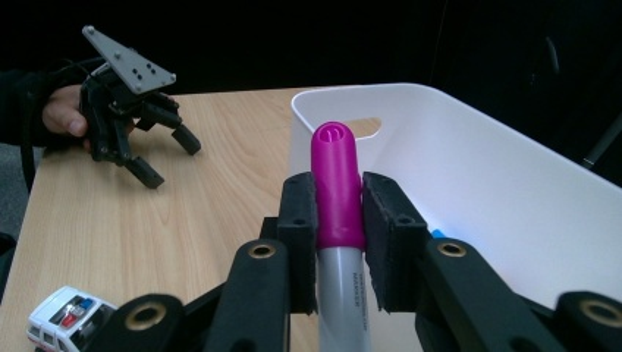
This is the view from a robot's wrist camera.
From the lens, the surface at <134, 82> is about 12.8 inches away.
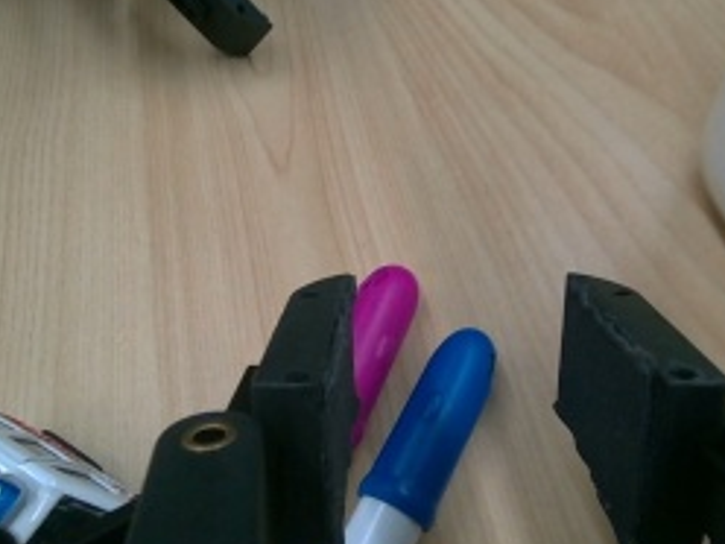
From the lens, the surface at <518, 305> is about 6.7 inches away.
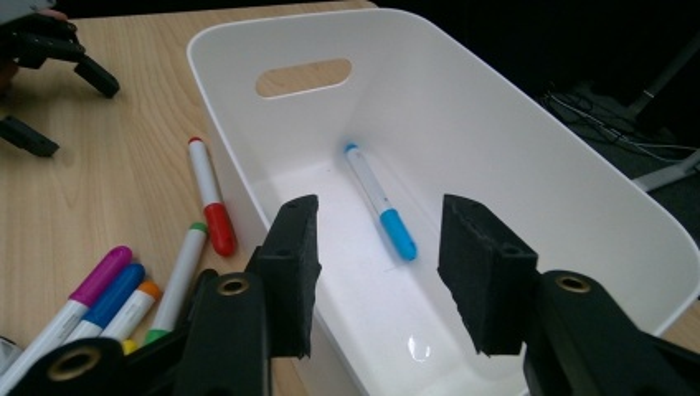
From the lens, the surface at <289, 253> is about 2.8 inches away.
